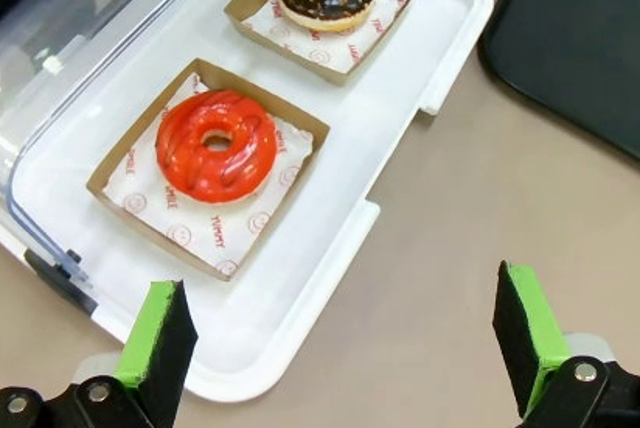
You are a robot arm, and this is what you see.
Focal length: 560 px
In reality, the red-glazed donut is 91 millimetres wide.
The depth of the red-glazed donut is 401 millimetres.
